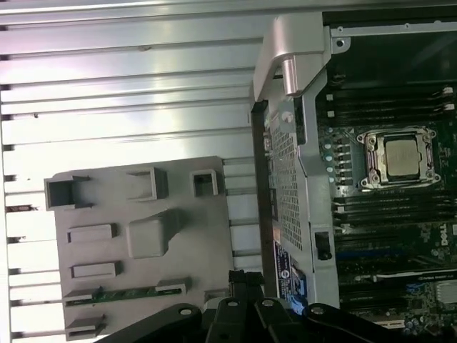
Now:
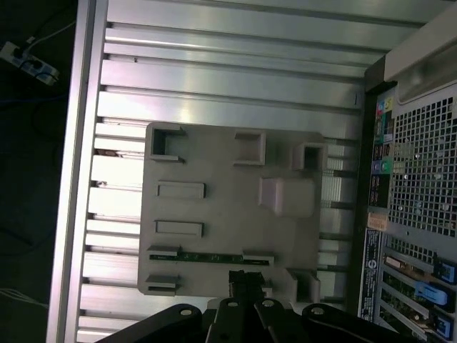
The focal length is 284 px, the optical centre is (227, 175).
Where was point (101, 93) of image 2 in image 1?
[5, 153]
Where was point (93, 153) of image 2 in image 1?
[7, 211]
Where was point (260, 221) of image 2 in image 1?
[173, 250]
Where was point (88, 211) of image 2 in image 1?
[9, 268]
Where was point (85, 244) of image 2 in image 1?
[10, 299]
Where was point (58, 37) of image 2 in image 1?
hidden
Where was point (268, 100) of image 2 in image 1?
[164, 133]
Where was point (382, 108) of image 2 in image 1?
[266, 124]
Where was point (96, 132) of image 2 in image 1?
[5, 191]
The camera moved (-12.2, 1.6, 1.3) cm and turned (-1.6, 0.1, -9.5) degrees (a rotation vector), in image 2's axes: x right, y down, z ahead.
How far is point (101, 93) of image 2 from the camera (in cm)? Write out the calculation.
Match in image 1: (5, 153)
Lens distortion: small
Corrected for the turn = (5, 153) rotated by (1.6, -0.1, 9.5) degrees = (11, 108)
Parallax in x = 11 - 101 = -90 px
Pixels from centre = 11 - 227 = -216 px
Depth = (focal length * move right - pixels from centre * move ahead) / parallax = (284 * (-12.2) - (-216) * 1.3) / (-90) = (-3464.8 - (-280.8)) / (-90) = -3184 / (-90) = 35.4 cm
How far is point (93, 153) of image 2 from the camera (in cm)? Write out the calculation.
Match in image 1: (7, 211)
Lens distortion: small
Corrected for the turn = (7, 211) rotated by (1.6, -0.1, 9.5) degrees = (4, 166)
Parallax in x = 4 - 93 = -89 px
Pixels from centre = 4 - 227 = -223 px
Depth = (focal length * move right - pixels from centre * move ahead) / parallax = (284 * (-12.2) - (-223) * 1.3) / (-89) = (-3464.8 - (-289.9)) / (-89) = -3174.9 / (-89) = 35.7 cm
